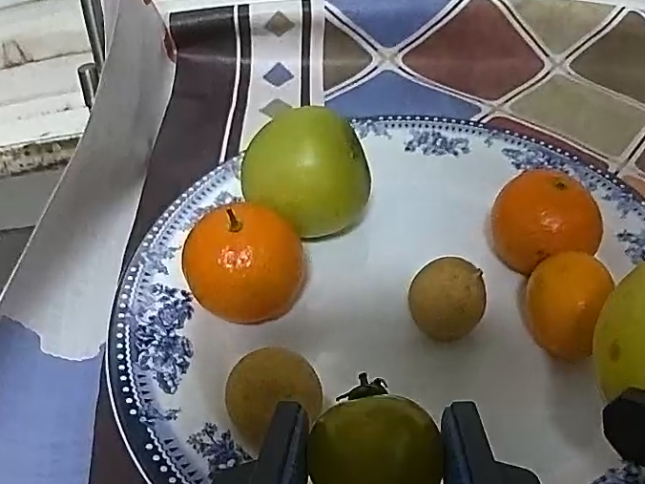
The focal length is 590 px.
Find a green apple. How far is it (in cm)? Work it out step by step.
Pixel: (306, 170)
Opposite edges: (256, 132), (367, 207)
Apparent span = √((367 - 256)² + (207 - 132)²) = 134 px
Physical span ≈ 4.9 cm
Depth = focal length × physical span / apparent span = 590 × 4.9 / 134 = 21.6 cm
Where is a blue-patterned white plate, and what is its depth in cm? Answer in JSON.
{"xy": [180, 347], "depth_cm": 18.1}
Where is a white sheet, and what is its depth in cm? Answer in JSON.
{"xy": [123, 117], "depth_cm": 23.7}
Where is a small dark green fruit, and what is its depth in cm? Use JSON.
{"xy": [376, 460], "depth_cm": 10.8}
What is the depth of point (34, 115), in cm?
30.6
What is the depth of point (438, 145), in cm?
26.3
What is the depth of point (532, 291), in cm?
18.6
